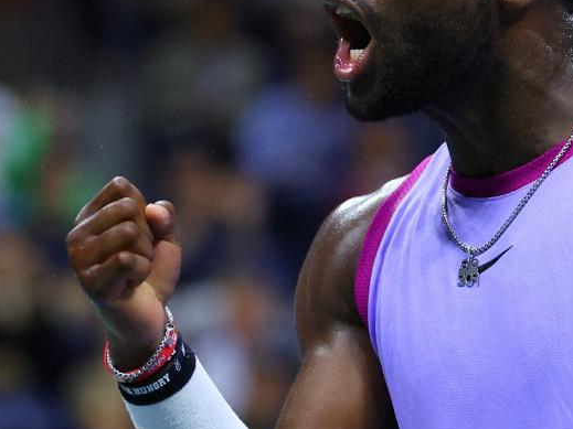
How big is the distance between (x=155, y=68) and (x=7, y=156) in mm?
1494

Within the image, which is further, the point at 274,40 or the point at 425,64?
the point at 274,40

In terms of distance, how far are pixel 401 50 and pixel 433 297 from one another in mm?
383

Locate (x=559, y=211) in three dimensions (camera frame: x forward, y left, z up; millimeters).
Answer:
(2946, -402, 5)

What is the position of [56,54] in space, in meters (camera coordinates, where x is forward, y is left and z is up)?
(13.79, 1.56, 1.09)

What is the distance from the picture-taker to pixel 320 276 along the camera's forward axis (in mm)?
3296

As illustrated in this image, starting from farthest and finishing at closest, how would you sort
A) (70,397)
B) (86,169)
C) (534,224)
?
(86,169)
(70,397)
(534,224)

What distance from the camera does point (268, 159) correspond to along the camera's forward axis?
36.7 ft

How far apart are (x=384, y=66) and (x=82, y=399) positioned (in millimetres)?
6445

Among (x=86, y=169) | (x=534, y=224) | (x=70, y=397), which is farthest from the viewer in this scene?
(x=86, y=169)

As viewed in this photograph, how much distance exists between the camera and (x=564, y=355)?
9.35ft

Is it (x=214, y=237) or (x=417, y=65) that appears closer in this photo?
(x=417, y=65)

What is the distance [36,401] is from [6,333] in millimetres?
375

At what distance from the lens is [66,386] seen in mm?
9692

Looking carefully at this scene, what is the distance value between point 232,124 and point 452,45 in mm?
8783

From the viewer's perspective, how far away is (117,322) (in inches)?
110

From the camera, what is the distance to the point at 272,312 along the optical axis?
973 cm

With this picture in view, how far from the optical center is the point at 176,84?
12017mm

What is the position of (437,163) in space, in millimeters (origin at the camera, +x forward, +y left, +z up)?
(3316, -250, 84)

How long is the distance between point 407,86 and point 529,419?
1.74 feet

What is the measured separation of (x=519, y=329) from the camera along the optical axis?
291 cm

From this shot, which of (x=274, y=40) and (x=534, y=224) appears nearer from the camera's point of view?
(x=534, y=224)

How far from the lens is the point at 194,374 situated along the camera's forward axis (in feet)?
9.63
